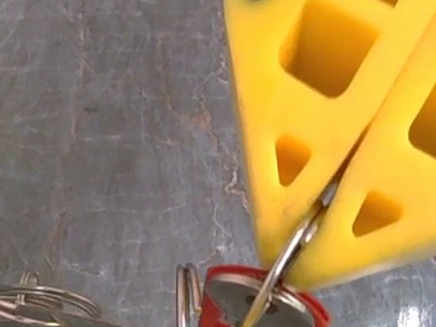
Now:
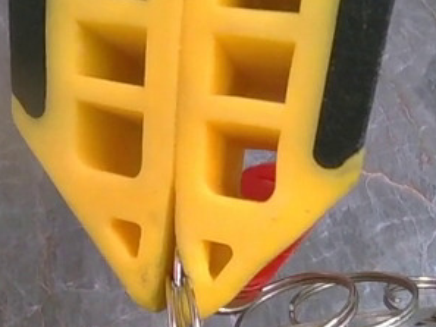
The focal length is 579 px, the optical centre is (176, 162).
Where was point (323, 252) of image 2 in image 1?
[331, 291]
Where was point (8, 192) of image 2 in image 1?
[29, 159]
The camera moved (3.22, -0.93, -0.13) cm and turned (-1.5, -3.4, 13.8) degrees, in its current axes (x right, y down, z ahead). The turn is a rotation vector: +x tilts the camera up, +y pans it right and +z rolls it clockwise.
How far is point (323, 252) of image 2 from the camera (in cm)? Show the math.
Same point in image 1: (331, 291)
Lens distortion: small
With the camera's turn undone = (331, 291) rotated by (1.5, 3.4, -13.8) degrees = (392, 232)
Shift in x = 392 - 323 = 69 px
Pixels from centre = 392 - 176 = 216 px
Depth = (focal length * move right - pixels from centre * move ahead) / shift = (579 * 3.22 - 216 * (-0.13)) / 69 = (1864.38 - (-28.08)) / 69 = 1892.46 / 69 = 27.4 cm
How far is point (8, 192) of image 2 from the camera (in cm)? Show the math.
Same point in image 1: (29, 159)
Lens distortion: small
With the camera's turn undone = (29, 159) rotated by (1.5, 3.4, -13.8) degrees = (66, 175)
Shift in x = 66 - 8 = 58 px
Pixels from centre = 66 - 176 = -110 px
Depth = (focal length * move right - pixels from centre * move ahead) / shift = (579 * 3.22 - (-110) * (-0.13)) / 58 = (1864.38 - 14.3) / 58 = 1850.08 / 58 = 31.9 cm
